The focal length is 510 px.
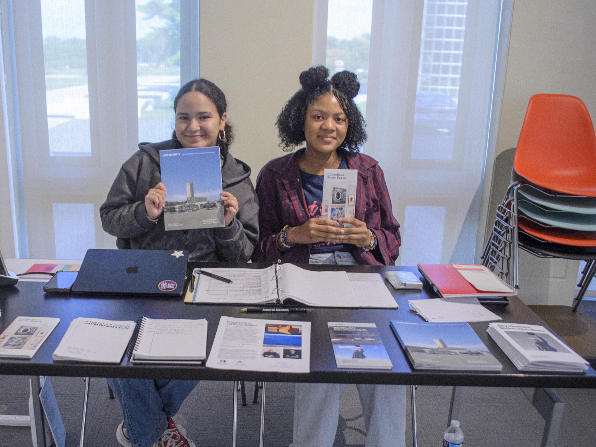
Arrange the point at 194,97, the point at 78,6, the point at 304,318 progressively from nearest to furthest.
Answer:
the point at 304,318
the point at 194,97
the point at 78,6

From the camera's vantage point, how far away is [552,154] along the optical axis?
3003mm

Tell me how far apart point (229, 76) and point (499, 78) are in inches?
65.0

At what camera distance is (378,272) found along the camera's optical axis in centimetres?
193

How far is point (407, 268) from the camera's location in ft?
6.47

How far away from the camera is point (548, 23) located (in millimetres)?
3070

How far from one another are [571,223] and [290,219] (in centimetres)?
143

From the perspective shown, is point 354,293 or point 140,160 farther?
point 140,160

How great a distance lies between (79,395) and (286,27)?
2.29 meters

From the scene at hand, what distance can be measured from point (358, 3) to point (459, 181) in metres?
1.30

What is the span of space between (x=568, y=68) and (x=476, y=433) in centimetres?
219

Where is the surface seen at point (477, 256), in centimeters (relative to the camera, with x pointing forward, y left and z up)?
(352, -121, -22)

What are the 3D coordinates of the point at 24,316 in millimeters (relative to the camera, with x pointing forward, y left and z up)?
(1443, 809, -275)

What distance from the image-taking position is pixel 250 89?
3052 millimetres

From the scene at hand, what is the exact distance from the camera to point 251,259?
247 centimetres

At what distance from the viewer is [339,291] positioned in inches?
67.3

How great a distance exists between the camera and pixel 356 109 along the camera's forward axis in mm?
2300

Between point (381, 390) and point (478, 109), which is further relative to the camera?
point (478, 109)

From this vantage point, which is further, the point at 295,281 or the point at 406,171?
the point at 406,171

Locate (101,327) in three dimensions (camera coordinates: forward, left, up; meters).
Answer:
(1.38, 0.55, -0.29)

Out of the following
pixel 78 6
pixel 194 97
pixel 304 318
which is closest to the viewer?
pixel 304 318

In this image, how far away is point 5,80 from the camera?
301cm

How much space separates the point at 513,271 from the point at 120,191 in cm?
194
